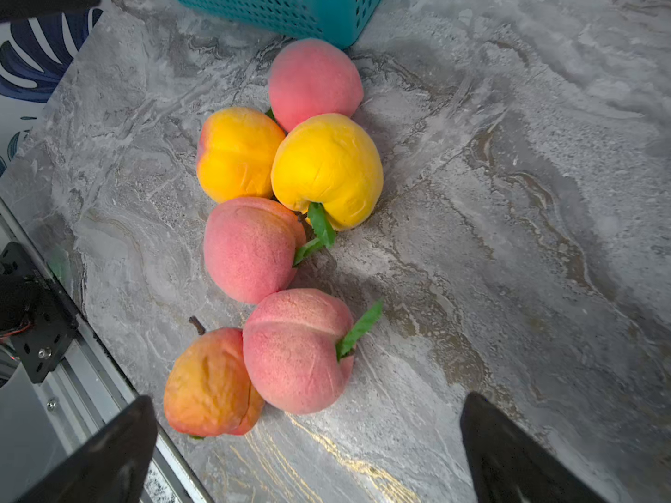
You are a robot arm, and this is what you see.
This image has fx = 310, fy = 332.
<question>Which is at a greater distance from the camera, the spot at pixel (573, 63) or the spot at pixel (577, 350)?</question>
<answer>spot at pixel (573, 63)</answer>
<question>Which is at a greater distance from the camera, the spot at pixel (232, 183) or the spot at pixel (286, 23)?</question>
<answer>spot at pixel (286, 23)</answer>
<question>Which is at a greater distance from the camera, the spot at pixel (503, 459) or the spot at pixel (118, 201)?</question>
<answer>spot at pixel (118, 201)</answer>
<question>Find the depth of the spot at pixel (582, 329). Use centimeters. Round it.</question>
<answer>21</answer>
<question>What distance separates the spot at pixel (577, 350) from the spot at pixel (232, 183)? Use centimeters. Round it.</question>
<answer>25</answer>
